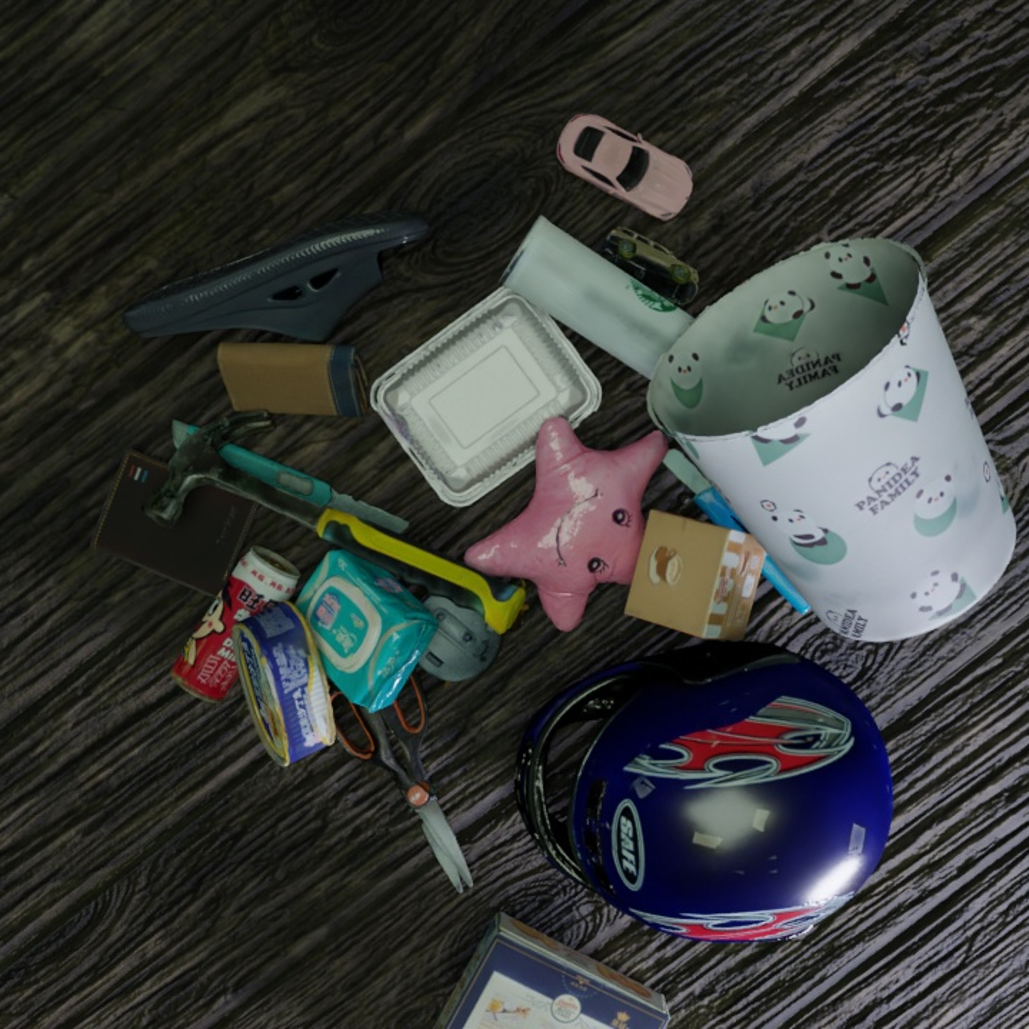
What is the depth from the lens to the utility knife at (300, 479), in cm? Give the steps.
Edge pixels: (171, 432), (408, 527)
Actual size across the line of sight ≈ 22.4 cm
Size in pixels = √((408 − 171)² + (527 − 432)²) = 255 px
Focal length ≈ 1310 px
Distance = focal length × actual size / size in pixels = 1310 × 22.4 / 255 = 115.1 cm
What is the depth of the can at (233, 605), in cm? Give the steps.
Edge pixels: (279, 554), (189, 693)
Actual size across the line of sight ≈ 14.5 cm
Size in pixels = √((279 − 189)² + (693 − 554)²) = 166 px
Distance = focal length × actual size / size in pixels = 1310 × 14.5 / 166 = 114.4 cm
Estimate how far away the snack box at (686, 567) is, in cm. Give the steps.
Edge pixels: (636, 561), (757, 594)
Actual size across the line of sight ≈ 10.7 cm
Size in pixels = √((757 − 636)² + (594 − 561)²) = 125 px
Distance = focal length × actual size / size in pixels = 1310 × 10.7 / 125 = 112.1 cm
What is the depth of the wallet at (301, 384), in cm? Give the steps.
Edge pixels: (220, 375), (365, 380)
Actual size across the line of sight ≈ 12.3 cm
Size in pixels = √((365 − 220)² + (380 − 375)²) = 145 px
Distance = focal length × actual size / size in pixels = 1310 × 12.3 / 145 = 111.1 cm
